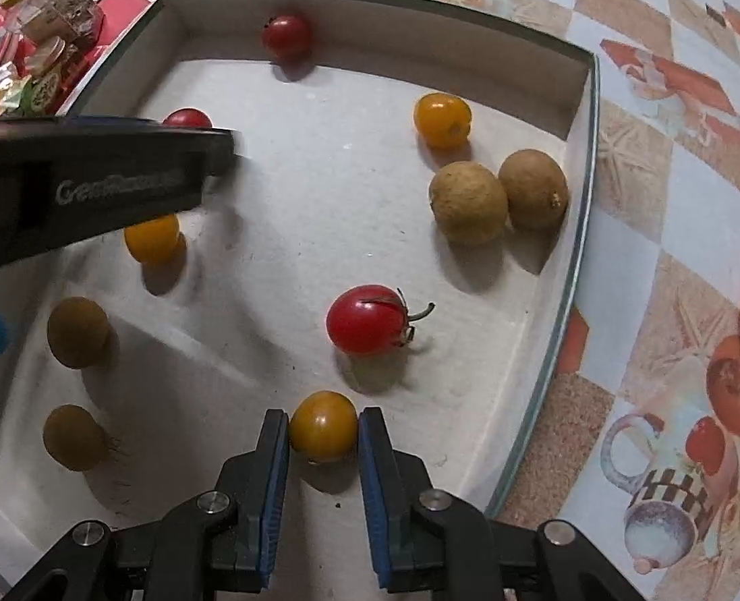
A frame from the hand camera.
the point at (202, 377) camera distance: 13 centimeters
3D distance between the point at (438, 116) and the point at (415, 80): 4 centimeters
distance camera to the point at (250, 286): 14 centimeters
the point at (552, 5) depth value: 17 centimeters
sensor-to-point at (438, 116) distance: 14 centimeters
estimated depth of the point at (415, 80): 16 centimeters
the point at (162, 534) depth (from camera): 6 centimeters
